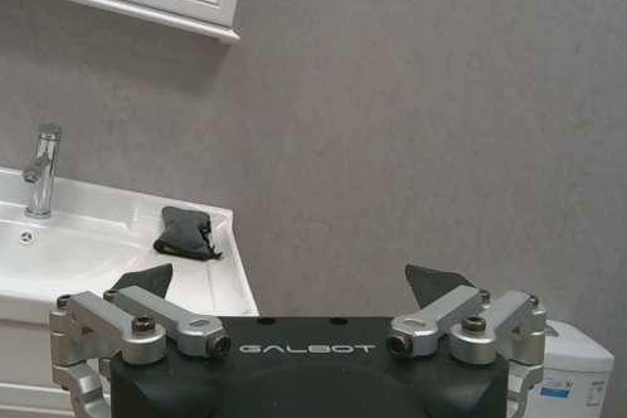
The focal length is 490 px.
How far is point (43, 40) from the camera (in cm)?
101.3
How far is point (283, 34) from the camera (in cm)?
110.4
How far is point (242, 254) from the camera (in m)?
1.18
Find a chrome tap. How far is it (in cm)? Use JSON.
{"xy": [40, 169], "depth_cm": 93.9}
